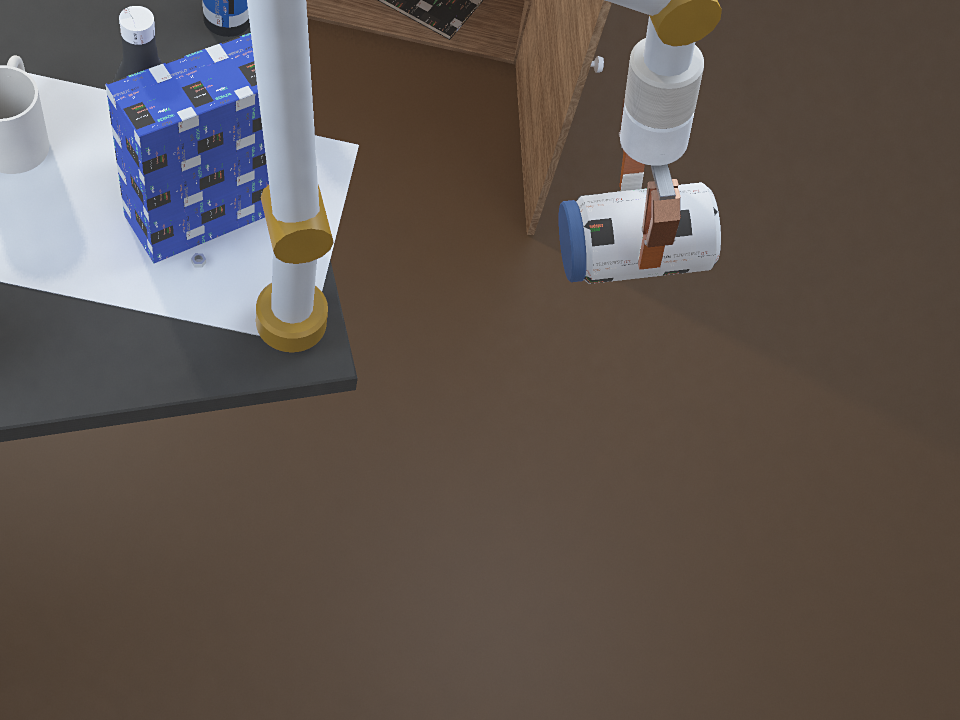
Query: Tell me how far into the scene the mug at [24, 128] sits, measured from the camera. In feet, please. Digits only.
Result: 4
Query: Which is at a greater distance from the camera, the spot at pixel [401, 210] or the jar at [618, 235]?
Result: spot at pixel [401, 210]
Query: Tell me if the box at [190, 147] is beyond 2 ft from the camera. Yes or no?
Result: Yes
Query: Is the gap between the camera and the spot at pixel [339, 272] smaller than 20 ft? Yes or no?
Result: Yes
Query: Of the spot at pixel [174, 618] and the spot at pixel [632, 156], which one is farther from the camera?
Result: spot at pixel [174, 618]
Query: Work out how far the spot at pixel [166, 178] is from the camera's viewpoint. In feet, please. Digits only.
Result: 4
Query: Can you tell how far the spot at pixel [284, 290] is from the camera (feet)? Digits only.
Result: 4
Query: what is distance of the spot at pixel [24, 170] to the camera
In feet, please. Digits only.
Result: 4
